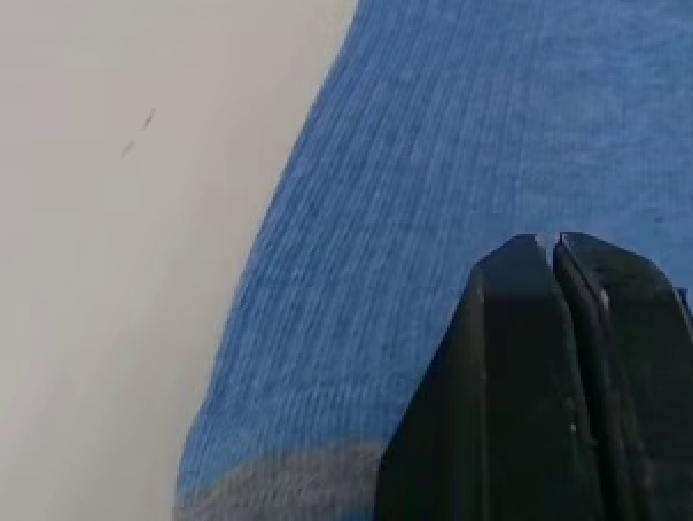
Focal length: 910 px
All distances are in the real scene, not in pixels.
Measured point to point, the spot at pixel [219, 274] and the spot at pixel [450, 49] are 2.1in apart.
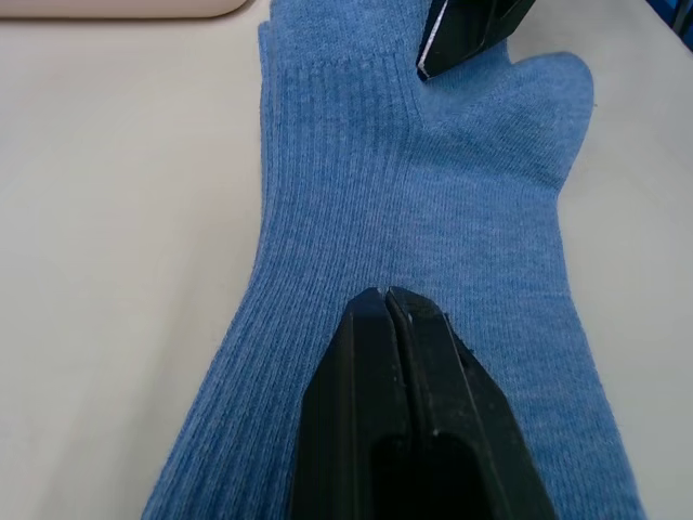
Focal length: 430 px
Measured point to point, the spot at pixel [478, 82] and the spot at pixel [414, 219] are 1.9in apart.
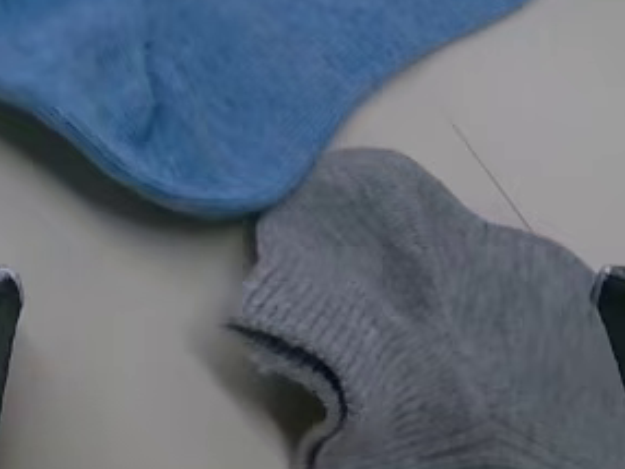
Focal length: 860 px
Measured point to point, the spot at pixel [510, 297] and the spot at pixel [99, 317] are 3.2in apart.
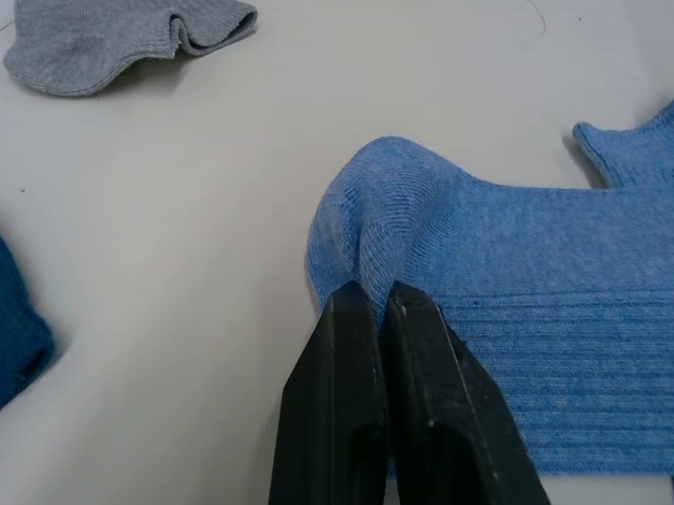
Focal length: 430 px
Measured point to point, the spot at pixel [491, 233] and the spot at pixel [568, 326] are 1.2in apart.
